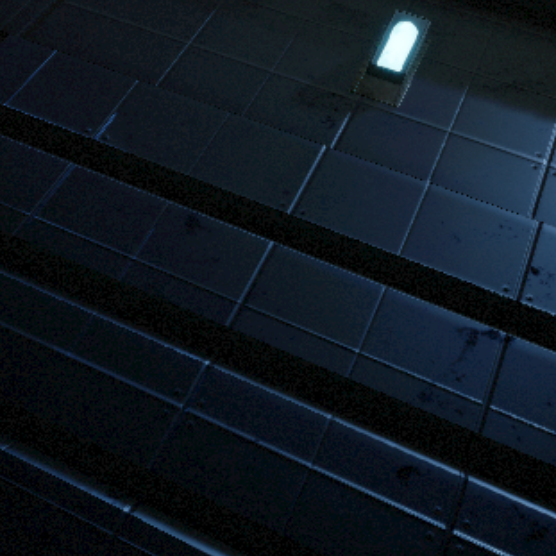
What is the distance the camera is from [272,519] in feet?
9.03

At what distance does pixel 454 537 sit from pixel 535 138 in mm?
3261

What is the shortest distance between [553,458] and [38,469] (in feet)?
8.96

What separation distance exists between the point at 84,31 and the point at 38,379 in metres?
3.34

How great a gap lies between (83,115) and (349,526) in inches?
131

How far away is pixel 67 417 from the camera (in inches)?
116

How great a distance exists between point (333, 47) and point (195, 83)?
49.0 inches

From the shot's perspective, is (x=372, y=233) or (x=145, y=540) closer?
(x=145, y=540)

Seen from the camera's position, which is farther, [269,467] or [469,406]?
[469,406]

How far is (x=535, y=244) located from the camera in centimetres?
393

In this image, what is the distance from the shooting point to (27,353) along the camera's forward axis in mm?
3128

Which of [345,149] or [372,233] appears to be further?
[345,149]

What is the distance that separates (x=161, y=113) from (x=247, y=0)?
1815 millimetres

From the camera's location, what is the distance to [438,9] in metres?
5.63

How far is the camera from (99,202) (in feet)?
12.4

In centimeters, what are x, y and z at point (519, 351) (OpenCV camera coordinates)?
(140, 45, 346)

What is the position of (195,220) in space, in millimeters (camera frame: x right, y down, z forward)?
(-546, -352, 3774)

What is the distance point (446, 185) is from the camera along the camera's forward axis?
445cm

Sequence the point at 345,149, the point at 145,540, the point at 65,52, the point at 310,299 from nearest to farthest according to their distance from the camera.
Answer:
the point at 145,540 → the point at 310,299 → the point at 345,149 → the point at 65,52

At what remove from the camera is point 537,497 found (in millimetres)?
3180

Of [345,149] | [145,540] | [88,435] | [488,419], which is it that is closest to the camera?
[145,540]

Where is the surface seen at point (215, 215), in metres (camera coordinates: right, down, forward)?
(-0.45, -0.41, 4.05)

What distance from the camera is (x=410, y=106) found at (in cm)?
489
